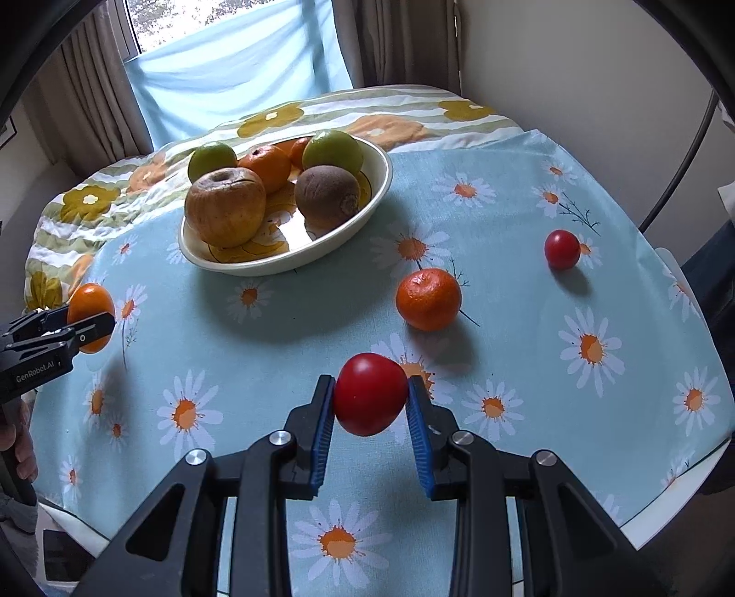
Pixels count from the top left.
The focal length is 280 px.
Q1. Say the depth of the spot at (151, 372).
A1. 17.7 centimetres

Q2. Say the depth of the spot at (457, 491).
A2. 6.6 centimetres

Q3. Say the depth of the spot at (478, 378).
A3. 15.5 centimetres

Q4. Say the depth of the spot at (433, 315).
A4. 15.3 centimetres

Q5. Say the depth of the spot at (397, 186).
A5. 25.3 centimetres

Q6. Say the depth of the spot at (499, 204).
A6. 23.1 centimetres

